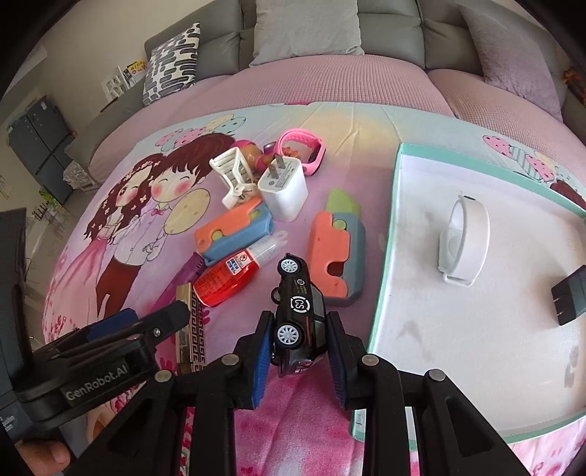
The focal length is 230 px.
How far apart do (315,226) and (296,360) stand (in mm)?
100

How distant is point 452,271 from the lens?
0.387 ft

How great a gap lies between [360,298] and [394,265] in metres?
0.04

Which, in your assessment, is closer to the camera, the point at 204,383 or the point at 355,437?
the point at 204,383

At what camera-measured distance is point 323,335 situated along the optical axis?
0.10 metres

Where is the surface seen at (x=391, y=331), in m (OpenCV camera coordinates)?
(0.061, 0.047, 0.132)

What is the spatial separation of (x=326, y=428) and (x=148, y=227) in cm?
28.4

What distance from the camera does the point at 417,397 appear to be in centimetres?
6.2

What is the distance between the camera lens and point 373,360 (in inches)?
3.00

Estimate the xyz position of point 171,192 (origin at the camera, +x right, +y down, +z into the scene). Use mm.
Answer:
(-169, -89, 260)

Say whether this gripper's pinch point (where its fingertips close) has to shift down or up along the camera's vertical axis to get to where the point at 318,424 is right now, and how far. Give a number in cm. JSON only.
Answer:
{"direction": "down", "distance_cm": 6.7}

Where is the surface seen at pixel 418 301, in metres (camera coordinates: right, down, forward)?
(0.083, 0.029, 0.137)

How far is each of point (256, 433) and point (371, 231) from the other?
0.570 feet

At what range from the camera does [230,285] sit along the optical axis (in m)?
0.16

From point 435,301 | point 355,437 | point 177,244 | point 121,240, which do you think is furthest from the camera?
point 121,240

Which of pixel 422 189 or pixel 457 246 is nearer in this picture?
pixel 457 246

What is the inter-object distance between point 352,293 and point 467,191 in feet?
0.53

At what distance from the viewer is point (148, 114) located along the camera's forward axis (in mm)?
659

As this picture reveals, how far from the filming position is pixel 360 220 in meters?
0.18

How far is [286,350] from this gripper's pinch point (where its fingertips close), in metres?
0.03

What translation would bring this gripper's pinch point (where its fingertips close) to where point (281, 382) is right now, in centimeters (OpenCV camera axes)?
(-1.2, 4.5, 0.3)

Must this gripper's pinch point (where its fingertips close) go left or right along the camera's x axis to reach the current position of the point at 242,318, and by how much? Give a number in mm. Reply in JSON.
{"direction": "left", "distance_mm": 42}

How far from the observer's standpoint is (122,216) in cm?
26.8

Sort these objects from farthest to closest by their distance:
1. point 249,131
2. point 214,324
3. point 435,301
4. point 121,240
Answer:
point 249,131, point 121,240, point 214,324, point 435,301

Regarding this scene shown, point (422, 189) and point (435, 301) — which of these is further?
point (422, 189)

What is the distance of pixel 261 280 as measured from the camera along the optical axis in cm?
17.4

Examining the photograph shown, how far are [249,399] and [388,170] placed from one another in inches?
8.70
